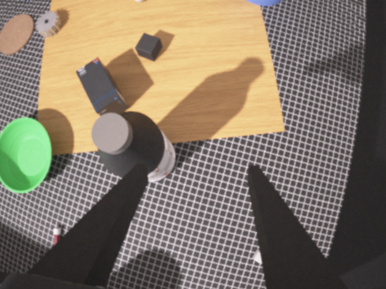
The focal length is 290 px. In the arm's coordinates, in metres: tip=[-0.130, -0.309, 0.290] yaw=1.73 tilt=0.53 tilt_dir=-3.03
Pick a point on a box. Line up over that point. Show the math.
Box: pixel (101, 88)
Spot straight below the gripper: (202, 182)
Gap right in the picture ≈ -0.133 m
Gap up in the picture ≈ 0.113 m
Picture right, in the arm's axes = (cos(yaw), sin(yaw)) = (cos(1.73), sin(1.73)) = (-0.159, 0.987)
Picture up, in the arm's axes = (-sin(yaw), cos(yaw)) = (-0.987, -0.159)
Move = gap right × picture right + gap up × picture up = -0.133 × (-0.159, 0.987) + 0.113 × (-0.987, -0.159) = (-0.090, -0.149) m
Target = tip + move = (-0.130, -0.309) + (-0.090, -0.149) = (-0.220, -0.458) m
Distance to move = √((-0.090)² + (-0.149)²) = 0.174 m
Lined up before moving (within 0.02 m)? 0.174 ≥ 0.02, so no
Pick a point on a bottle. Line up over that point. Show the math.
Bottle: pixel (139, 147)
Spot straight below the gripper: (202, 182)
Gap right in the picture ≈ -0.051 m
Gap up in the picture ≈ 0.023 m
Picture right, in the arm's axes = (cos(yaw), sin(yaw)) = (cos(1.73), sin(1.73)) = (-0.159, 0.987)
Picture up, in the arm's axes = (-sin(yaw), cos(yaw)) = (-0.987, -0.159)
Move = gap right × picture right + gap up × picture up = -0.051 × (-0.159, 0.987) + 0.023 × (-0.987, -0.159) = (-0.015, -0.054) m
Target = tip + move = (-0.130, -0.309) + (-0.015, -0.054) = (-0.145, -0.363) m
Distance to move = √((-0.015)² + (-0.054)²) = 0.056 m
Lined up before moving (within 0.02 m)? 0.056 ≥ 0.02, so no
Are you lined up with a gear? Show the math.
Gear: pixel (49, 23)
Spot straight below the gripper: (202, 182)
Gap right in the picture ≈ -0.263 m
Gap up in the picture ≈ 0.246 m
Picture right, in the arm's axes = (cos(yaw), sin(yaw)) = (cos(1.73), sin(1.73)) = (-0.159, 0.987)
Picture up, in the arm's axes = (-sin(yaw), cos(yaw)) = (-0.987, -0.159)
Move = gap right × picture right + gap up × picture up = -0.263 × (-0.159, 0.987) + 0.246 × (-0.987, -0.159) = (-0.201, -0.299) m
Target = tip + move = (-0.130, -0.309) + (-0.201, -0.299) = (-0.331, -0.608) m
Distance to move = √((-0.201)² + (-0.299)²) = 0.360 m
Lined up (within 0.02 m)? 0.360 ≥ 0.02, so no
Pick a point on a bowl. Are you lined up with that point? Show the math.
Bowl: pixel (23, 155)
Spot straight below the gripper: (202, 182)
Gap right in the picture ≈ -0.279 m
Gap up in the picture ≈ 0.027 m
Picture right, in the arm's axes = (cos(yaw), sin(yaw)) = (cos(1.73), sin(1.73)) = (-0.159, 0.987)
Picture up, in the arm's axes = (-sin(yaw), cos(yaw)) = (-0.987, -0.159)
Move = gap right × picture right + gap up × picture up = -0.279 × (-0.159, 0.987) + 0.027 × (-0.987, -0.159) = (0.018, -0.280) m
Target = tip + move = (-0.130, -0.309) + (0.018, -0.280) = (-0.112, -0.589) m
Distance to move = √(0.018² + (-0.280)²) = 0.281 m
Lined up (within 0.02 m)? 0.281 ≥ 0.02, so no
